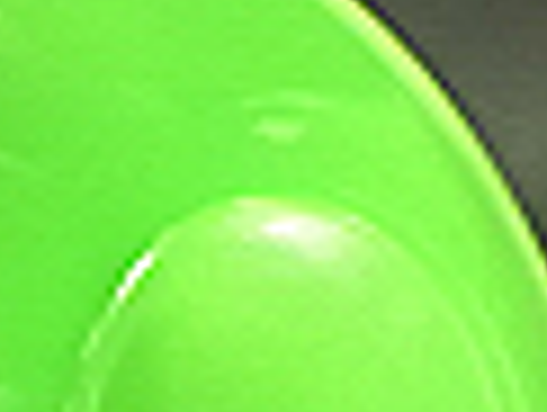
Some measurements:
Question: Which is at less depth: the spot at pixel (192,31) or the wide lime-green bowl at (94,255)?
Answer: It's the spot at pixel (192,31).

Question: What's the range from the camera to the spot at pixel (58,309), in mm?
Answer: Around 198 mm.

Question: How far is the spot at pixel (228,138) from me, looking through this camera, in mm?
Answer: Roughly 177 mm.

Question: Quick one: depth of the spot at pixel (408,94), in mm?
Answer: Roughly 130 mm from the viewpoint.

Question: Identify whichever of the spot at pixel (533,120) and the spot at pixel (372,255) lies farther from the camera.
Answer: That's the spot at pixel (533,120).

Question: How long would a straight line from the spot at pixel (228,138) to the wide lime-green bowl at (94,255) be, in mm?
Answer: I'd say 45 mm.

